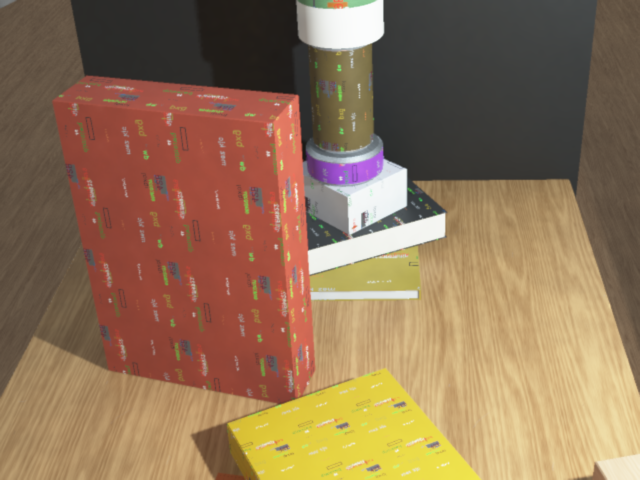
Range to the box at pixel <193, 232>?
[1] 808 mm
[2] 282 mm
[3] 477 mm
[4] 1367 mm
1

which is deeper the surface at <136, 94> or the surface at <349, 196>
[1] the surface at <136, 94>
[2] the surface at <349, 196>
2

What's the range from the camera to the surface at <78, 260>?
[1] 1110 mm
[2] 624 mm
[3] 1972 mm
1

